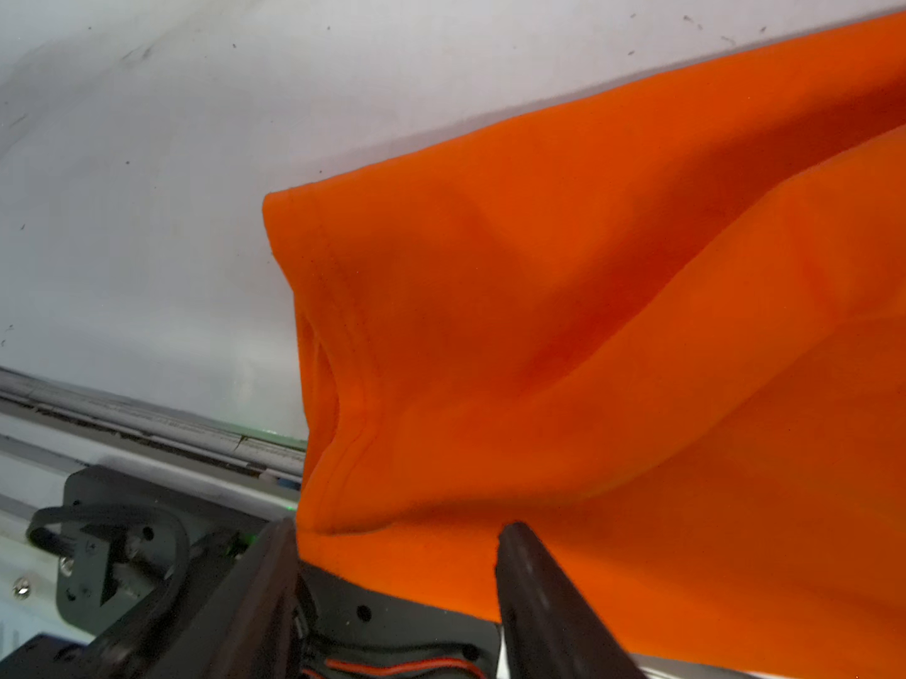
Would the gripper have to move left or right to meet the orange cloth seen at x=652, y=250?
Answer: right
